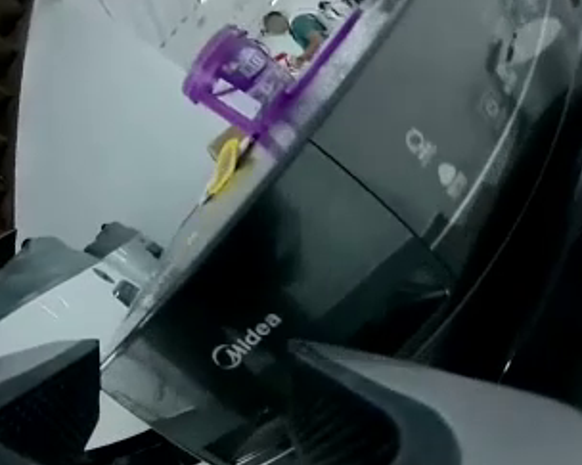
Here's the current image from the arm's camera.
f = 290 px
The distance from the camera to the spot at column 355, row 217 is 0.149 m.
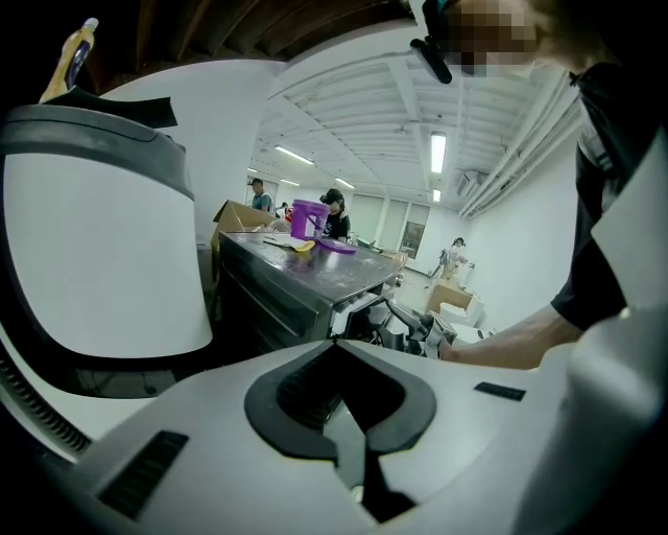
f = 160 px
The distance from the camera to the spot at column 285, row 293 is 0.292 m.
